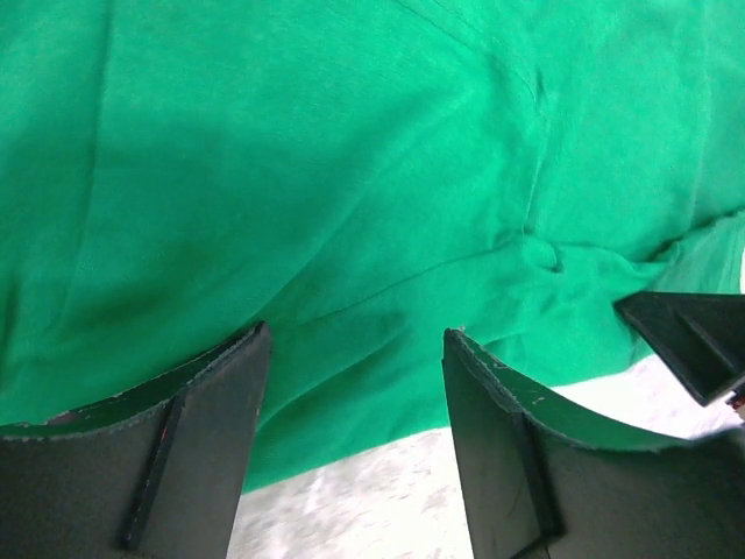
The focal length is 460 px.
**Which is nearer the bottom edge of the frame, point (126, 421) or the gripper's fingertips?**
point (126, 421)

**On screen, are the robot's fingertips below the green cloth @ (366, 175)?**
yes

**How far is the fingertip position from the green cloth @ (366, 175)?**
5.7 centimetres

